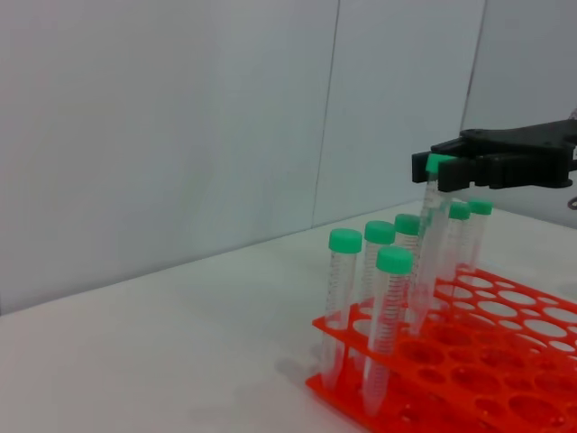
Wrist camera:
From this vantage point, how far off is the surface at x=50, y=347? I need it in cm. I'd say 41 centimeters.
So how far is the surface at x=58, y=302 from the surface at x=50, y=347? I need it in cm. Straight line: 7 centimeters.
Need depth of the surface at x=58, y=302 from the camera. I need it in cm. 47 centimeters from the camera.
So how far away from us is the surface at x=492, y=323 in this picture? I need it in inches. The camera is 16 inches from the surface at x=492, y=323.
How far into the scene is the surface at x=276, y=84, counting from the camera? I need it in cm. Estimated at 61 centimeters.
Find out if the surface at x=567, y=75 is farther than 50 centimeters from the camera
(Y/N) Y
